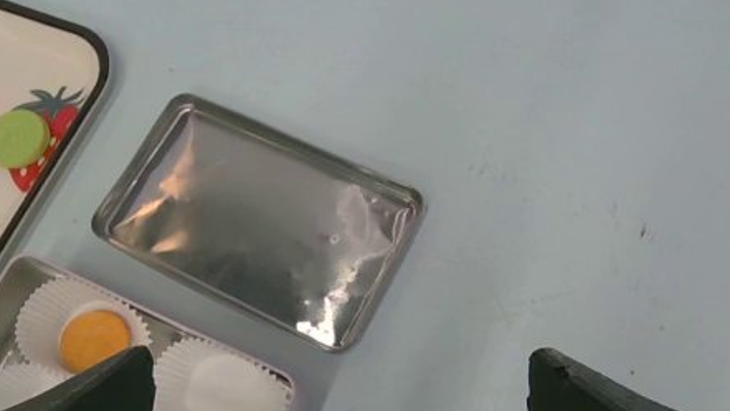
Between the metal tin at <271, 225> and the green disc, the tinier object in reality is the green disc.
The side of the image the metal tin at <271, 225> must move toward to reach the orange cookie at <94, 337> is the left.
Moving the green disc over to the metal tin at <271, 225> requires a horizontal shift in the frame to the right.
